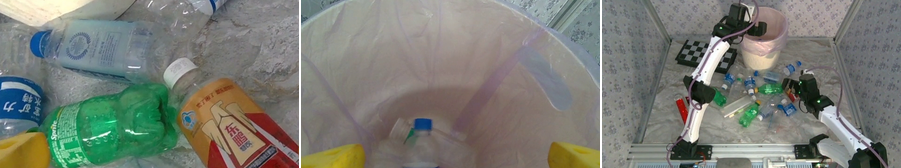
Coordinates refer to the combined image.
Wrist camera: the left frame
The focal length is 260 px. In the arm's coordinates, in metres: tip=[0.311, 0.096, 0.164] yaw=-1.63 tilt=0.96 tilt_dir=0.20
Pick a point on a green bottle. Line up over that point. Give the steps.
Green bottle: at (115, 128)
Spot straight below the gripper: (221, 158)
Error right in the image ≈ -0.083 m
Error up in the image ≈ 0.025 m
Image right, in the arm's axes = (cos(yaw), sin(yaw)) = (cos(-1.63), sin(-1.63)) = (-0.059, -0.998)
Image up, in the arm's axes = (-sin(yaw), cos(yaw)) = (0.998, -0.059)
Move = error right × image right + error up × image up = -0.083 × (-0.059, -0.998) + 0.025 × (0.998, -0.059) = (0.030, 0.081) m
Goal = tip + move = (0.311, 0.096) + (0.030, 0.081) = (0.341, 0.177) m
Distance to move = √(0.030² + 0.081²) = 0.086 m
Lined up to begin with (within 0.02 m)? 0.086 ≥ 0.02, so no
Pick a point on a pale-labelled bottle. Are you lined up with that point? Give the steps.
Pale-labelled bottle: at (102, 50)
Spot straight below the gripper: (221, 158)
Error right in the image ≈ -0.100 m
Error up in the image ≈ 0.095 m
Image right, in the arm's axes = (cos(yaw), sin(yaw)) = (cos(-1.63), sin(-1.63)) = (-0.059, -0.998)
Image up, in the arm's axes = (-sin(yaw), cos(yaw)) = (0.998, -0.059)
Move = error right × image right + error up × image up = -0.100 × (-0.059, -0.998) + 0.095 × (0.998, -0.059) = (0.101, 0.094) m
Goal = tip + move = (0.311, 0.096) + (0.101, 0.094) = (0.412, 0.190) m
Distance to move = √(0.101² + 0.094²) = 0.138 m
Lined up (within 0.02 m)? 0.138 ≥ 0.02, so no
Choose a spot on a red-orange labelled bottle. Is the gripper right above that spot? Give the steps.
Red-orange labelled bottle: at (243, 145)
Spot straight below the gripper: (221, 158)
Error right in the image ≈ 0.016 m
Error up in the image ≈ 0.007 m
Image right, in the arm's axes = (cos(yaw), sin(yaw)) = (cos(-1.63), sin(-1.63)) = (-0.059, -0.998)
Image up, in the arm's axes = (-sin(yaw), cos(yaw)) = (0.998, -0.059)
Move = error right × image right + error up × image up = 0.016 × (-0.059, -0.998) + 0.007 × (0.998, -0.059) = (0.006, -0.016) m
Goal = tip + move = (0.311, 0.096) + (0.006, -0.016) = (0.317, 0.080) m
Distance to move = √(0.006² + (-0.016)²) = 0.017 m
Lined up (within 0.02 m)? 0.017 < 0.02, so yes
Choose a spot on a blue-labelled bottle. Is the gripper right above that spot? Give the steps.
Blue-labelled bottle: at (3, 96)
Spot straight below the gripper: (221, 158)
Error right in the image ≈ -0.212 m
Error up in the image ≈ 0.064 m
Image right, in the arm's axes = (cos(yaw), sin(yaw)) = (cos(-1.63), sin(-1.63)) = (-0.059, -0.998)
Image up, in the arm's axes = (-sin(yaw), cos(yaw)) = (0.998, -0.059)
Move = error right × image right + error up × image up = -0.212 × (-0.059, -0.998) + 0.064 × (0.998, -0.059) = (0.076, 0.208) m
Goal = tip + move = (0.311, 0.096) + (0.076, 0.208) = (0.387, 0.304) m
Distance to move = √(0.076² + 0.208²) = 0.221 m
Lined up (within 0.02 m)? 0.221 ≥ 0.02, so no
